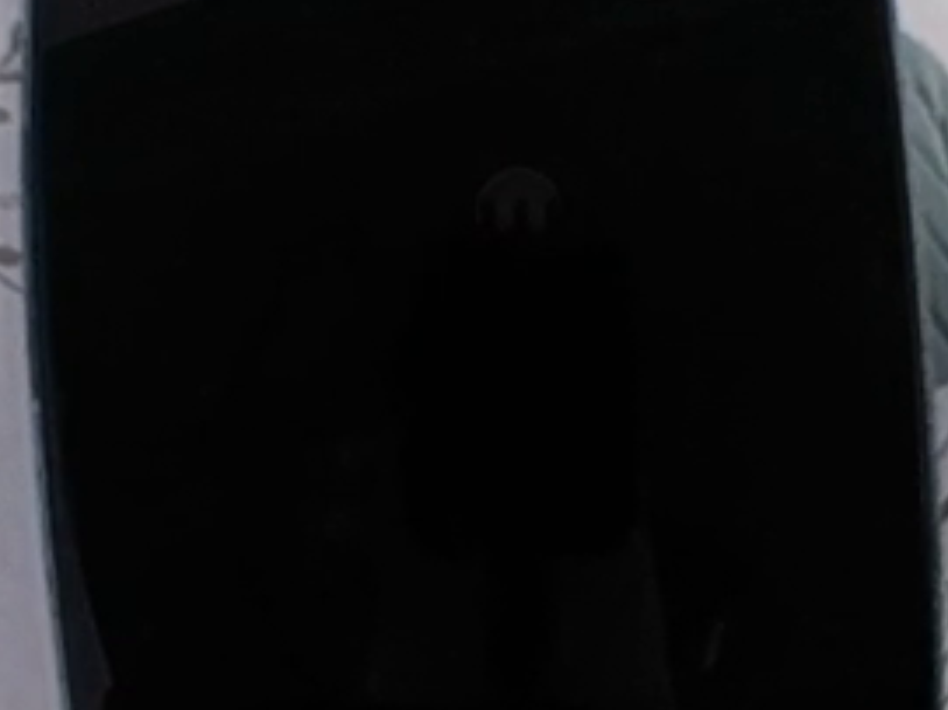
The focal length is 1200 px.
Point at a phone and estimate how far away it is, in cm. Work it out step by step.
Location: (477, 302)
Endpoints: (45, 443), (917, 373)
Span in the image = sqrt((917 - 45)**2 + (443 - 373)**2) = 875 px
True span ~ 7.3 cm
Depth = focal length * true span / span in the image = 1200 * 7.3 / 875 = 10.0 cm
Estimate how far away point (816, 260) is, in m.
0.095
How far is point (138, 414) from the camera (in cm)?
9.4
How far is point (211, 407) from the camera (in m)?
0.094
